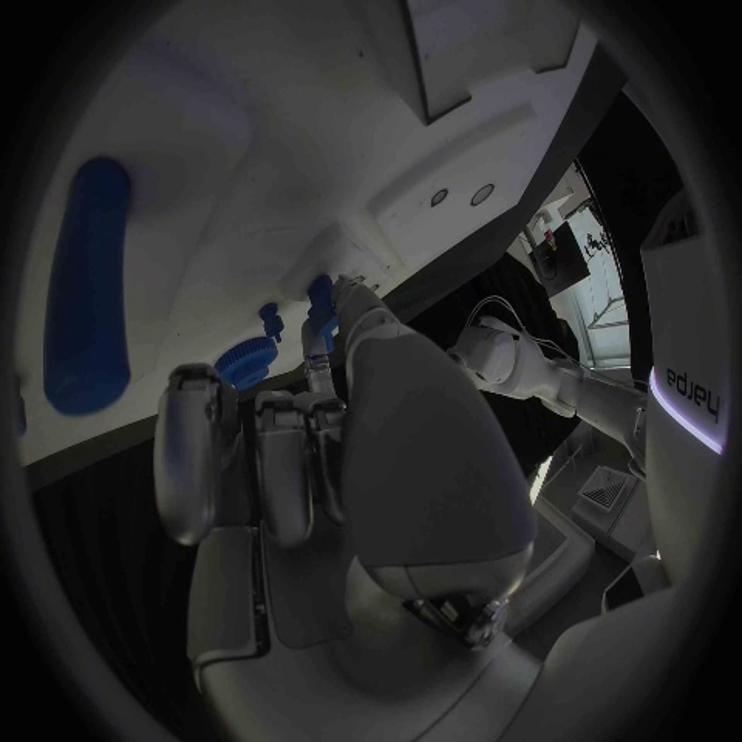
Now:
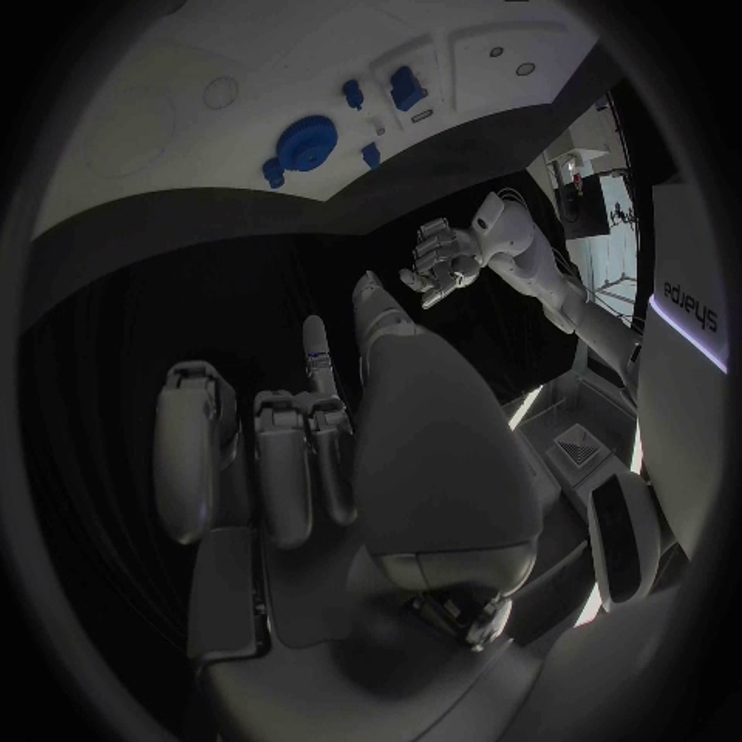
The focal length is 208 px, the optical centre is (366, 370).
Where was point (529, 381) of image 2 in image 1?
[540, 453]
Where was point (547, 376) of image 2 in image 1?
[558, 441]
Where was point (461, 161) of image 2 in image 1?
[431, 288]
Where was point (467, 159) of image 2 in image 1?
[437, 284]
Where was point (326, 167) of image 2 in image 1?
[281, 356]
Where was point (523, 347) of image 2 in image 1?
[527, 424]
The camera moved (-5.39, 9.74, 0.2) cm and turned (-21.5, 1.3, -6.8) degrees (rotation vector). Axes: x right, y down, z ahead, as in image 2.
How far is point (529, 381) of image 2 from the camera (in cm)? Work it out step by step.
In image 1: (540, 453)
Lens distortion: too large to triangulate
Depth by eye ~ 126.1 cm
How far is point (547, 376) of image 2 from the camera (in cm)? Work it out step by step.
In image 1: (558, 441)
Lens distortion: too large to triangulate
Depth by eye ~ 127.0 cm
